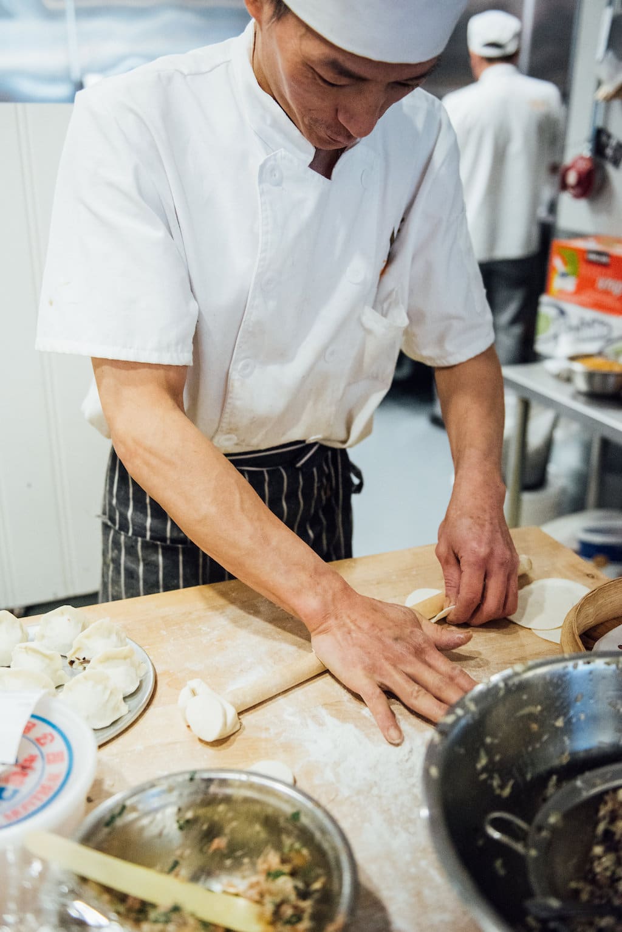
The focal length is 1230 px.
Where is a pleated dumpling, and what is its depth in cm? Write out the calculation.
Location: (94, 698)
Edge pixels: (68, 682), (124, 714)
Size in the image = √((124 - 68)² + (714 - 682)²) = 64 px
Physical size ≈ 5.4 cm
Depth = focal length · physical size / size in the image = 1230 · 5.4 / 64 = 103.8 cm
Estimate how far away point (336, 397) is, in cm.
132.0
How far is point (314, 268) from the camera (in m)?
1.254
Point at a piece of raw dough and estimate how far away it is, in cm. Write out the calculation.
Location: (546, 603)
Edge pixels: (510, 621), (585, 585)
Size in the image = √((585 - 510)² + (621 - 585)²) = 83 px
Physical size ≈ 8.4 cm
Depth = focal length · physical size / size in the image = 1230 · 8.4 / 83 = 124.5 cm
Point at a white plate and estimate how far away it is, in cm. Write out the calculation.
Location: (129, 700)
Edge pixels: (31, 624), (141, 711)
Size in the image = √((141 - 31)² + (711 - 624)²) = 140 px
Physical size ≈ 12.1 cm
Depth = focal length · physical size / size in the image = 1230 · 12.1 / 140 = 106.3 cm
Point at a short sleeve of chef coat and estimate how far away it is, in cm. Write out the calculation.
Location: (115, 244)
Edge pixels: (103, 82), (126, 359)
Size in the image = √((126 - 103)² + (359 - 82)²) = 278 px
Physical size ≈ 25.2 cm
Depth = focal length · physical size / size in the image = 1230 · 25.2 / 278 = 111.5 cm
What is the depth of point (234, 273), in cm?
119.5
